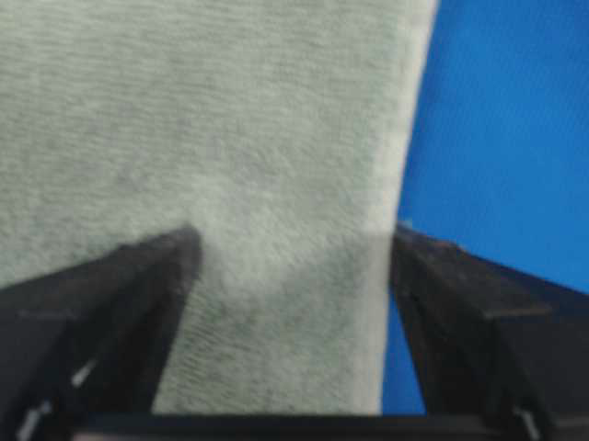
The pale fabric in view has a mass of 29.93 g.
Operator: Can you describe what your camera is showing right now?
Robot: A pale grey-green piece of fabric fills most of the view beside a bright blue surface on the right, with two dark gripper fingers reaching in from the bottom corners.
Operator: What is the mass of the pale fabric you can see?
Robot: The pale fabric has a mass of 29.93 g.
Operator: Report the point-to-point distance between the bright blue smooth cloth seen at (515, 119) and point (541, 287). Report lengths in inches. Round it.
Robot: 2
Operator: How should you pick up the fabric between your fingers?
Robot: Pinch a small fold of it gently between both fingertips and lift slowly so it doesn't slip.
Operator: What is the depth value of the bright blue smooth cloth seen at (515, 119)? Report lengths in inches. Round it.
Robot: 6
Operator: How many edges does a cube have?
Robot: Twelve edges
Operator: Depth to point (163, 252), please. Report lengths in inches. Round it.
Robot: 5
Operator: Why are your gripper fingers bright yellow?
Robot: They aren't yellow; my gripper fingers are dark, close to black.
